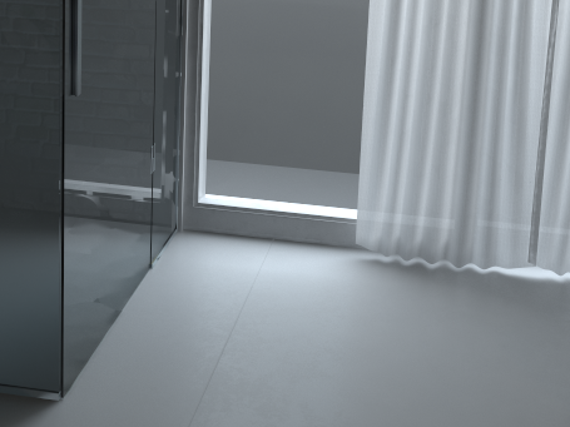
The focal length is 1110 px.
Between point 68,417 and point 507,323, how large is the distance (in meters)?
1.41

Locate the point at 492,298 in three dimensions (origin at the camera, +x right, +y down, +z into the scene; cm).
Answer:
(69, 28, 377)

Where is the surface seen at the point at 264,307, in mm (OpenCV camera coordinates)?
(-64, 293, 3634)

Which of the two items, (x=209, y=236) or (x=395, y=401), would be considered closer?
(x=395, y=401)

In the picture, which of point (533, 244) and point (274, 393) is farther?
point (533, 244)

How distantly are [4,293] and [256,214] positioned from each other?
4.25ft

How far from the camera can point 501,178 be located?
386cm

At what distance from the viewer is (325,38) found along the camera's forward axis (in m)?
3.89

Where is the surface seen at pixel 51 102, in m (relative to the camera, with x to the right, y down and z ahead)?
(-0.59, -0.28, 2.78)

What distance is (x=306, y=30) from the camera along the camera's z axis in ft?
12.7

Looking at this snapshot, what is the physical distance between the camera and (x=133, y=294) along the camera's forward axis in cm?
367

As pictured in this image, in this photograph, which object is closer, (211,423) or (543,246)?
(211,423)

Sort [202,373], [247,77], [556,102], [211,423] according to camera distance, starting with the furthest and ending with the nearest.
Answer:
[247,77] → [556,102] → [202,373] → [211,423]

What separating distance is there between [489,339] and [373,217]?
0.66 m

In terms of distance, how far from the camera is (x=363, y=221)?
3980mm

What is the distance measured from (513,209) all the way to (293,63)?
917 millimetres

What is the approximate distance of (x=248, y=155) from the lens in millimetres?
4094

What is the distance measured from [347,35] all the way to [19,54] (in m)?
1.45

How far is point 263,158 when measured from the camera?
4.09 meters

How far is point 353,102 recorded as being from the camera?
3953 millimetres

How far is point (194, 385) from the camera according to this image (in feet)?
10.4

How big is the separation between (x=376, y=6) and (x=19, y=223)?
1453 mm

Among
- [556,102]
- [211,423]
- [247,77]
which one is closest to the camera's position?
[211,423]
